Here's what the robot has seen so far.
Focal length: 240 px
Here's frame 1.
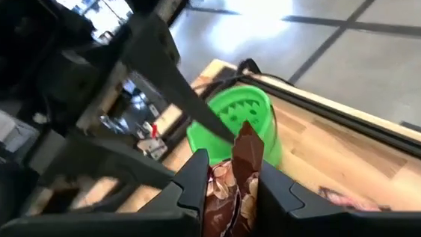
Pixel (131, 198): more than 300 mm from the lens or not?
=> Yes
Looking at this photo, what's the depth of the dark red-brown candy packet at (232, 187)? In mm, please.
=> 85 mm
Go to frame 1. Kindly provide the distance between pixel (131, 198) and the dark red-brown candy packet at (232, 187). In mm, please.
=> 666 mm
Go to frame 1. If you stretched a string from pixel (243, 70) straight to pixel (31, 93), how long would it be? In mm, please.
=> 616 mm
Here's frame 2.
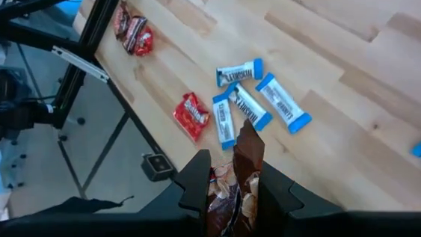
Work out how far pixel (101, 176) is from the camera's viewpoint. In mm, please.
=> 2121 mm
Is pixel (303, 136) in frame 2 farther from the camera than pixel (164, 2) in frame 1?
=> Yes
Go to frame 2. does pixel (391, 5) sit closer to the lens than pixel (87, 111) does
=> Yes
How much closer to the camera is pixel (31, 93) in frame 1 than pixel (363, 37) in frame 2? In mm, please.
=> 187 mm
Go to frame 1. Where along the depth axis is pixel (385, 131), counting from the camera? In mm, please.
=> 393 mm
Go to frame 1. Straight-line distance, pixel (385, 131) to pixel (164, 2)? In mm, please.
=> 408 mm
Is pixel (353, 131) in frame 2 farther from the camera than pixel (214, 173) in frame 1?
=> Yes
